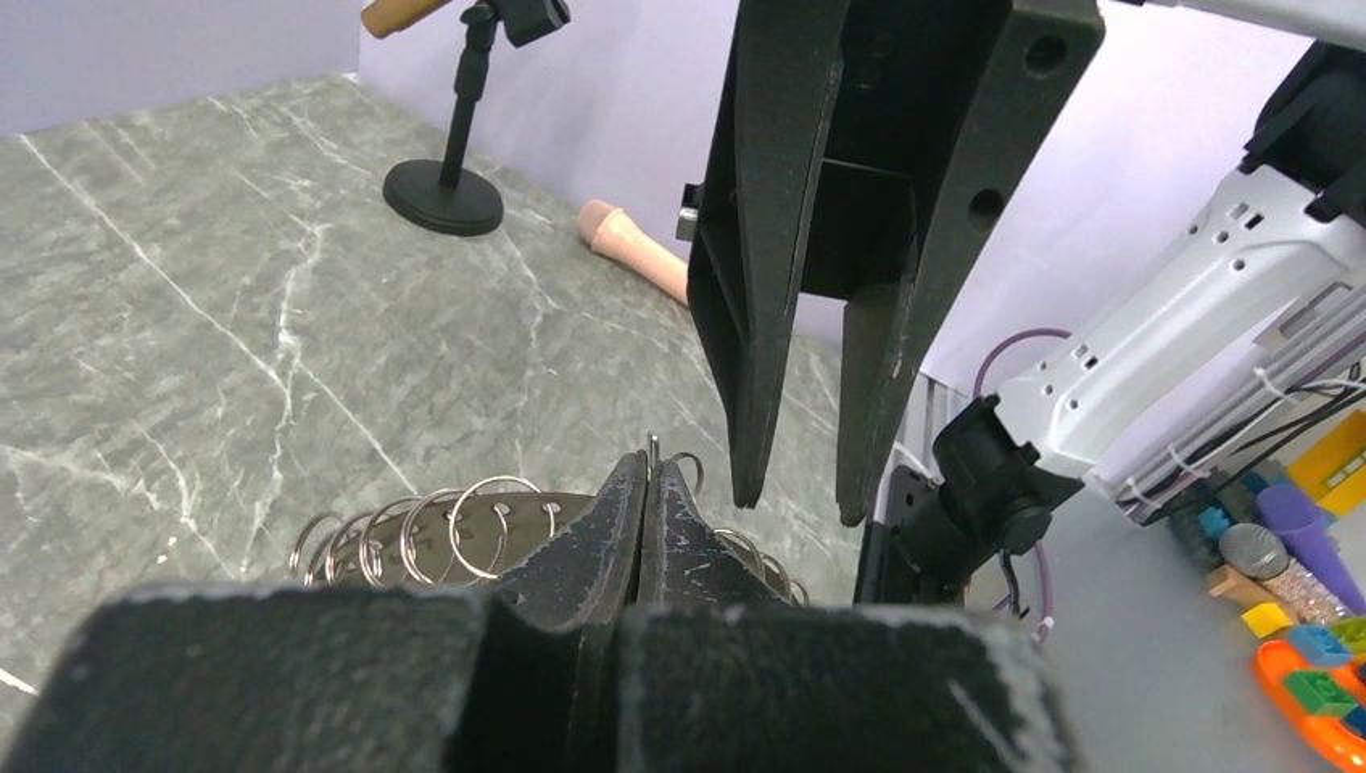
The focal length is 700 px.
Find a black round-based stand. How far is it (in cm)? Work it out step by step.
Pixel: (458, 210)
Opposite edges: (384, 182), (502, 214)
Size in pixels = sqrt((502 - 384)**2 + (214 - 182)**2) = 122 px
Real size ~ 10.7 cm
Distance = focal length * real size / size in pixels = 700 * 10.7 / 122 = 61.4 cm
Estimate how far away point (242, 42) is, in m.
0.65
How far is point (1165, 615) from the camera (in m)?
0.63
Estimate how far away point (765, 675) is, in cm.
3.1
